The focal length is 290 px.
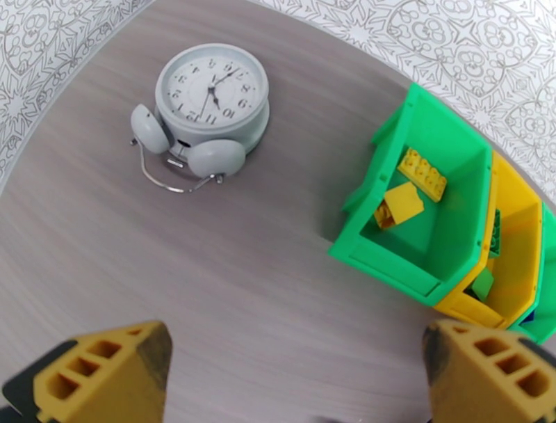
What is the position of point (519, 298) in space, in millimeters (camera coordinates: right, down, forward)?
(259, 110, 233)

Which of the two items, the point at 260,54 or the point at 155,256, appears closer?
the point at 155,256

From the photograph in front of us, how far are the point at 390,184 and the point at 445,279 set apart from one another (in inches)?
4.70

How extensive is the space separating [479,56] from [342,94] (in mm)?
222

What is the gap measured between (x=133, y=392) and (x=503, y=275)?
381mm

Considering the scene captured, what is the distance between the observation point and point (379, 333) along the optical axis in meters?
0.252

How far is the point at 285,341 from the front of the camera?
232mm

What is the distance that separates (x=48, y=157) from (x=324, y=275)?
317 millimetres

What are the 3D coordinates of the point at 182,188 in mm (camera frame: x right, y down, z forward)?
(-99, -12, 251)

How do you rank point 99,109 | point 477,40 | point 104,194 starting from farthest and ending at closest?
1. point 477,40
2. point 99,109
3. point 104,194

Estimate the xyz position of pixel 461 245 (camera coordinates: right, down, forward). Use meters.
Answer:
(0.157, 0.041, 0.231)

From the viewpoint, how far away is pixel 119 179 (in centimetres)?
23.8

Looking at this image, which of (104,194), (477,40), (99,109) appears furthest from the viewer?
(477,40)

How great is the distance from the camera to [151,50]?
0.946ft

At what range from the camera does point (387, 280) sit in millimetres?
234

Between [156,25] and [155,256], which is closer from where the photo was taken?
[155,256]

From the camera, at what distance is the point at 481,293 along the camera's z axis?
27.0 centimetres

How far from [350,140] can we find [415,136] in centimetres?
7.7

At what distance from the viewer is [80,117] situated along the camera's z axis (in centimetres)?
24.3

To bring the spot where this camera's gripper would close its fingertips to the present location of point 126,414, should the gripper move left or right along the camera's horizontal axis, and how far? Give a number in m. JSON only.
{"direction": "left", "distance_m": 0.050}

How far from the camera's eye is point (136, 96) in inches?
10.48

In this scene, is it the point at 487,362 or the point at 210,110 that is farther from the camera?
the point at 210,110

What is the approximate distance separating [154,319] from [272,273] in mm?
113

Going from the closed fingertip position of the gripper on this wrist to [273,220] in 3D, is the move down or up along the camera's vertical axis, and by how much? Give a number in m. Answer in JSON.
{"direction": "up", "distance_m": 0.032}

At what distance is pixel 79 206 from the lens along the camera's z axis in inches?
8.66

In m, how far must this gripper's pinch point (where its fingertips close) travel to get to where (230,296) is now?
0.156

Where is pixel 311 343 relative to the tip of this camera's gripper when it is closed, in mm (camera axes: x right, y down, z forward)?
(15, 77, 146)
